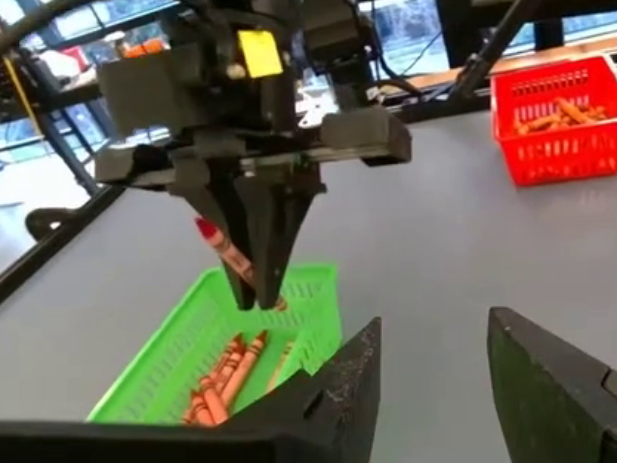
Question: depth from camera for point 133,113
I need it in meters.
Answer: 0.221 meters

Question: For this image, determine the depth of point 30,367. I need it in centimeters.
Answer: 45.6 centimeters

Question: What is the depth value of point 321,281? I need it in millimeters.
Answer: 324 millimeters

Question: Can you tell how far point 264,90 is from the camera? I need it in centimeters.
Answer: 24.4 centimeters

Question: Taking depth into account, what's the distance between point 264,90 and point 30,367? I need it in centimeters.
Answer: 36.1 centimeters

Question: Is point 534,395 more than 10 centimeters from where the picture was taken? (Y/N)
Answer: N

